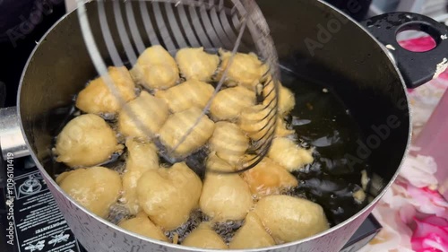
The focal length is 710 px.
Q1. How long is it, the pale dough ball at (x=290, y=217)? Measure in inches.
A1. 2 inches

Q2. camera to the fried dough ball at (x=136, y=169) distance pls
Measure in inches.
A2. 19 inches

